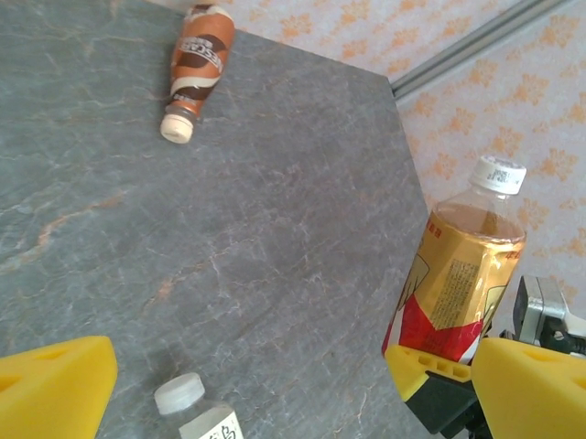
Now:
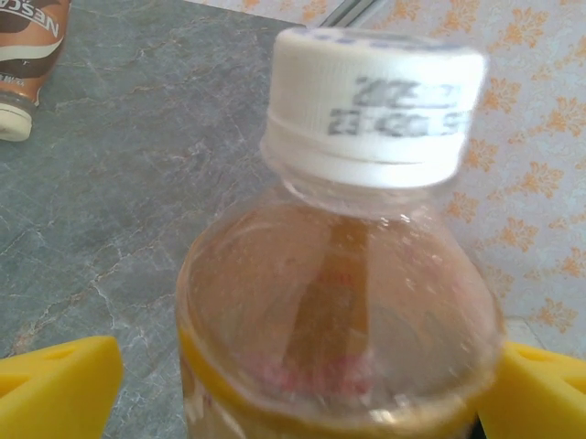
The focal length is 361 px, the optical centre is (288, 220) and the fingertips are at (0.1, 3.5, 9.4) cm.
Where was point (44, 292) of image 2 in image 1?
[180, 257]
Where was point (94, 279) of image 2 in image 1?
[212, 255]
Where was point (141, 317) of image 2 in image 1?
[239, 293]
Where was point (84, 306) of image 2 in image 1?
[203, 274]
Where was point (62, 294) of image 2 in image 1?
[191, 261]
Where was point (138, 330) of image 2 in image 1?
[236, 302]
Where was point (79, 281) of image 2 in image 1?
[202, 254]
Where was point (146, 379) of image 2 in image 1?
[236, 341]
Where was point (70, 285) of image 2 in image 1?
[197, 256]
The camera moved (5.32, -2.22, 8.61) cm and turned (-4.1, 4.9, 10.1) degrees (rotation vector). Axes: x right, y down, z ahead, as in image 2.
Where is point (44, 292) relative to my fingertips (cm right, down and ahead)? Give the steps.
Match in image 1: (180, 257)
Lens distortion: small
Corrected for the turn = (180, 257) rotated by (4.1, -4.9, -10.1) degrees = (153, 253)
Shift in x = 153 − 44 = 109 px
Pixels from centre = 153 − 288 = -135 px
Depth = (focal length × move right − pixels from centre × move ahead) ÷ shift = (361 × 5.32 − (-135) × 8.61) ÷ 109 = (1920.52 − (-1162.35)) ÷ 109 = 3082.87 ÷ 109 = 28.3 cm
Right of the camera ≈ -19.4 cm
Down from the camera ≈ 5.7 cm
Offset = (right, down, depth) − fingertips = (-19.4, 5.7, 28.3) − (0.1, 3.5, 9.4) = (-19.5, 2.2, 18.9) cm
Between the fingers? no
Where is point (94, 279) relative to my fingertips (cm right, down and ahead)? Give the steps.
Match in image 1: (212, 255)
Lens distortion: small
Corrected for the turn = (212, 255) rotated by (4.1, -4.9, -10.1) degrees = (185, 245)
Shift in x = 185 − 94 = 91 px
Pixels from centre = 185 − 288 = -103 px
Depth = (focal length × move right − pixels from centre × move ahead) ÷ shift = (361 × 5.32 − (-103) × 8.61) ÷ 91 = (1920.52 − (-886.83)) ÷ 91 = 2807.35 ÷ 91 = 30.8 cm
Right of the camera = (x − centre x) × depth ÷ focal length = (94 − 288) × 30.8 ÷ 361 = -16.6 cm
Down from the camera = (y − centre y) × depth ÷ focal length = (279 − 220) × 30.8 ÷ 361 = 5.0 cm
Offset = (right, down, depth) − fingertips = (-16.6, 5.0, 30.8) − (0.1, 3.5, 9.4) = (-16.7, 1.5, 21.4) cm
Between the fingers? no
